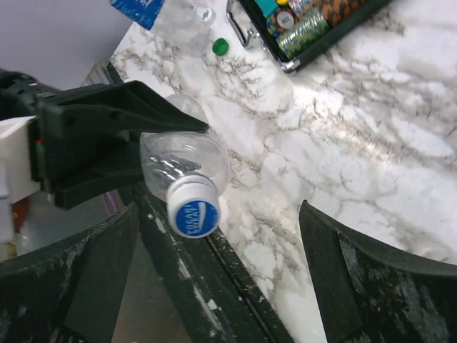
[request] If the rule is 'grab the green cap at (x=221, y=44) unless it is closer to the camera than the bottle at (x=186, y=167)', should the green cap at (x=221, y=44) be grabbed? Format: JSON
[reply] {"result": "yes"}
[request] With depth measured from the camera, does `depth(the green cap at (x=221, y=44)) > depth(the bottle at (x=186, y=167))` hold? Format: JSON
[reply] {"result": "yes"}
